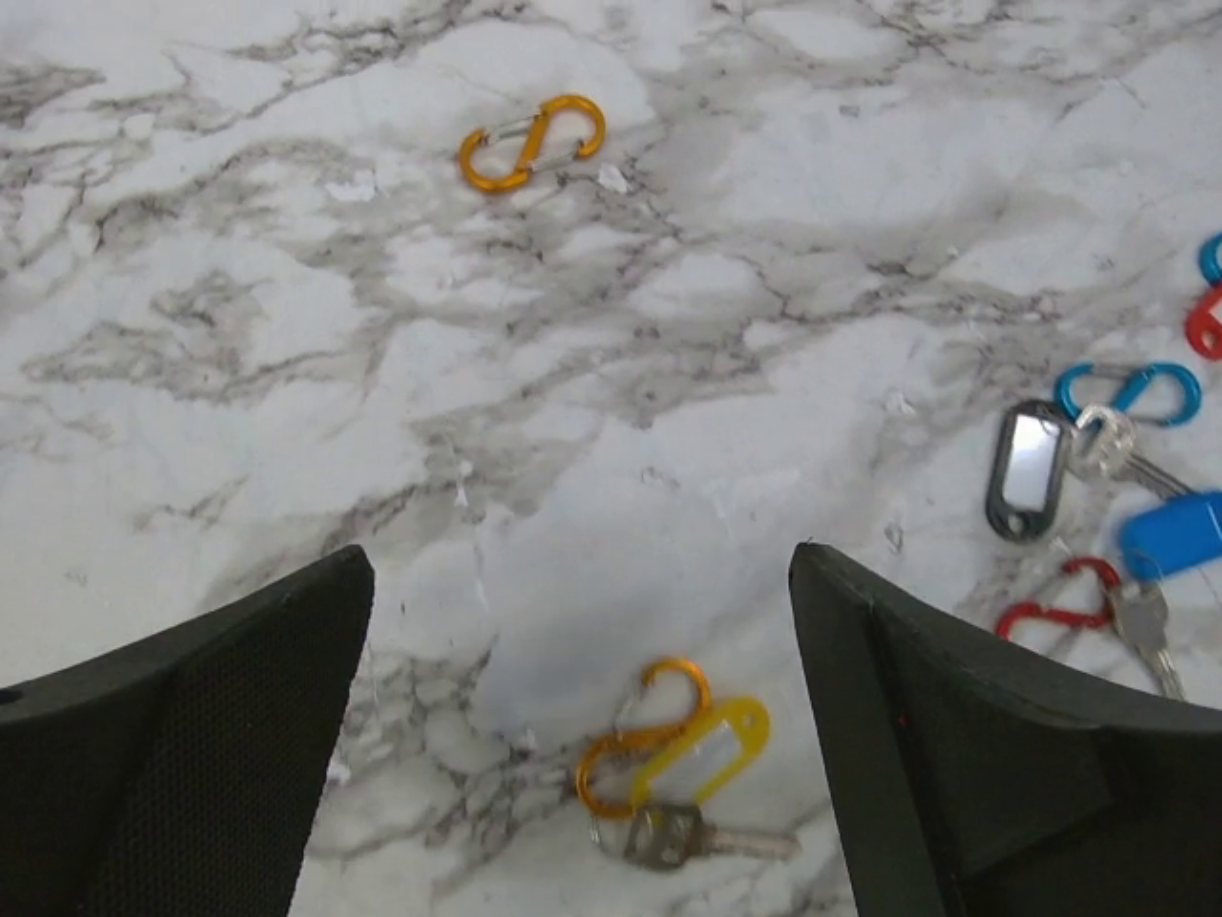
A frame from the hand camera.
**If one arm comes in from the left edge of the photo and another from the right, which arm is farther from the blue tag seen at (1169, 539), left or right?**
left

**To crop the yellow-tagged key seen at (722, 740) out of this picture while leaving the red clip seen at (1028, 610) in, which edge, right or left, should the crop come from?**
left

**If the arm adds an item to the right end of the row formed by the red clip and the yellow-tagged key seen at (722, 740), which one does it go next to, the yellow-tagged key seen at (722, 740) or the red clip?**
the red clip

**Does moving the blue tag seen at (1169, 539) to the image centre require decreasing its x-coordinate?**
yes

